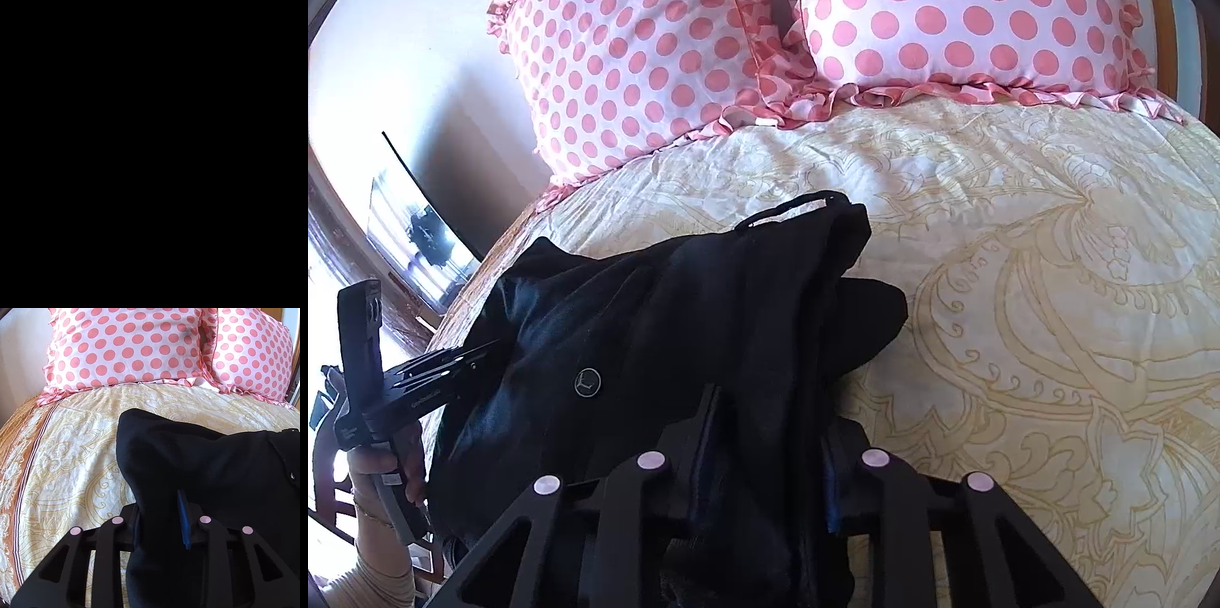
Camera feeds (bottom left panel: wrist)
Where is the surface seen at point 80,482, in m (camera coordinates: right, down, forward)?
(-0.076, 0.027, 0.141)

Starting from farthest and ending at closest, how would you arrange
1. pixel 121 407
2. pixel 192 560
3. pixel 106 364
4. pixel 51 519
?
1. pixel 106 364
2. pixel 121 407
3. pixel 51 519
4. pixel 192 560

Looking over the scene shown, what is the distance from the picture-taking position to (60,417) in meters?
0.228

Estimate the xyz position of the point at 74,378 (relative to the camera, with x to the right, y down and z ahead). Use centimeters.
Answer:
(-18.9, -19.3, 27.3)

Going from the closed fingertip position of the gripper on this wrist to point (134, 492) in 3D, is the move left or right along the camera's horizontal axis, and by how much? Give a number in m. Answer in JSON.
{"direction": "left", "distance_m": 0.023}

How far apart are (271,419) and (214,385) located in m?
0.171

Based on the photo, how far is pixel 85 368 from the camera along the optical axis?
259mm

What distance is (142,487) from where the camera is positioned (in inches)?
4.47

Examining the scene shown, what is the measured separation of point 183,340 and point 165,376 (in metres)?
0.113

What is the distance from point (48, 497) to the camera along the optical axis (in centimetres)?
12.9

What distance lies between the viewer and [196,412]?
9.20 inches

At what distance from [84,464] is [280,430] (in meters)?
0.392

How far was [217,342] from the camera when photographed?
0.927ft

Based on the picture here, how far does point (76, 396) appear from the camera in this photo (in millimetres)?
283

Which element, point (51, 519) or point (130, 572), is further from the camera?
point (51, 519)

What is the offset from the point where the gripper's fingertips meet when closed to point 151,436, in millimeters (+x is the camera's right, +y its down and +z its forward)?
(-10, -56, 7)

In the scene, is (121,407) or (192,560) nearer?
(192,560)

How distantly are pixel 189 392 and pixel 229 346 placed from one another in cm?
22.0

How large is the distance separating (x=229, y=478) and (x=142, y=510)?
90mm

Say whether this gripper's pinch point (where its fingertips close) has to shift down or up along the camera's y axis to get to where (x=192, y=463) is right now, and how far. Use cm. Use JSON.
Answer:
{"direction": "up", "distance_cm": 3.0}

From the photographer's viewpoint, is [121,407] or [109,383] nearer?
[121,407]

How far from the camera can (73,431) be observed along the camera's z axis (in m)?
0.199

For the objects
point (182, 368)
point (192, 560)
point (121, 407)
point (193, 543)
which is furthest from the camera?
point (182, 368)

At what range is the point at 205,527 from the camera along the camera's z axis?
67 millimetres

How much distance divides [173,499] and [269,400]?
1.677 ft

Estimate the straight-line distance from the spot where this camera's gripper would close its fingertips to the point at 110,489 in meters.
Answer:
0.053

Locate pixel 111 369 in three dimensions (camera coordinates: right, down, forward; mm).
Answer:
(-94, -203, 275)
